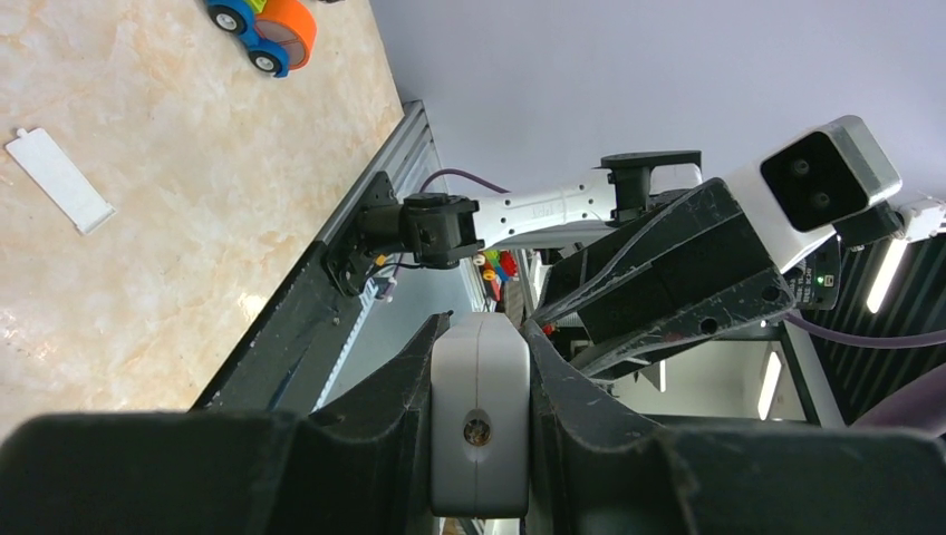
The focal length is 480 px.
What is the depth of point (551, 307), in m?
0.223
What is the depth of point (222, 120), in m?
0.409
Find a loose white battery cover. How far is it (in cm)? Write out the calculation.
Position in the image: (59, 180)
Edges: (44, 191), (74, 164)
Size in the image = √((74 − 44)² + (191 − 164)²) = 40 px
Physical size ≈ 2.3 cm
Distance = focal length × physical size / size in the image = 480 × 2.3 / 40 = 27.6 cm
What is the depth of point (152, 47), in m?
0.348
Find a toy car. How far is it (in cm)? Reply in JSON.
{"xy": [268, 27], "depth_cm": 41.8}
